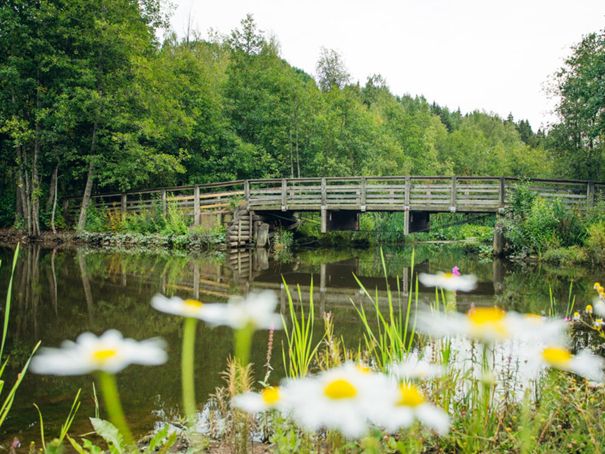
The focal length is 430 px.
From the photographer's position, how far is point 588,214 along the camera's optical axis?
12.7 metres

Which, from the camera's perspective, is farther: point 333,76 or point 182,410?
point 333,76

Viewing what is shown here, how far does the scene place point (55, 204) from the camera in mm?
18266

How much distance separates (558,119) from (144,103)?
2281cm

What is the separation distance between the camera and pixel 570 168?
24.0 meters

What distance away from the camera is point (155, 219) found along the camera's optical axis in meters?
17.6

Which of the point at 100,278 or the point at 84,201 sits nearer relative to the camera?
the point at 100,278

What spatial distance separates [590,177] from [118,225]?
79.8ft

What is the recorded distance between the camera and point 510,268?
10609 millimetres

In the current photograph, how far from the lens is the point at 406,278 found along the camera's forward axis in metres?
8.74

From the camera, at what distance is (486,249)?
14391 millimetres

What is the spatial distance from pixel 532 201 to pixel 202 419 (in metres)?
13.3

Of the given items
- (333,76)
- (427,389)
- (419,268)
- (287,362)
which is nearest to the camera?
(427,389)

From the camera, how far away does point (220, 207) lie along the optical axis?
17156mm

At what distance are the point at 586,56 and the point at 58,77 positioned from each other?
25137 mm

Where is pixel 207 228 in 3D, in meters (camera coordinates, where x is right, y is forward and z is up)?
(-3.49, 15.77, -0.05)

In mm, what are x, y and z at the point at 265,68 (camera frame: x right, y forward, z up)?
(-2088, 24203, 8947)

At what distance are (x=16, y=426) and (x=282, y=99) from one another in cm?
2188

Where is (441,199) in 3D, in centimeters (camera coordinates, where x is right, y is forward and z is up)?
(491, 1503, 97)

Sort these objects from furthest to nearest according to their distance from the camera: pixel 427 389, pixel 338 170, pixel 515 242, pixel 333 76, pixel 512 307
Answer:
1. pixel 333 76
2. pixel 338 170
3. pixel 515 242
4. pixel 512 307
5. pixel 427 389

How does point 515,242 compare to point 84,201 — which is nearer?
point 515,242

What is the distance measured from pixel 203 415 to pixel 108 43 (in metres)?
17.4

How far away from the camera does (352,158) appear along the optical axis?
2395 cm
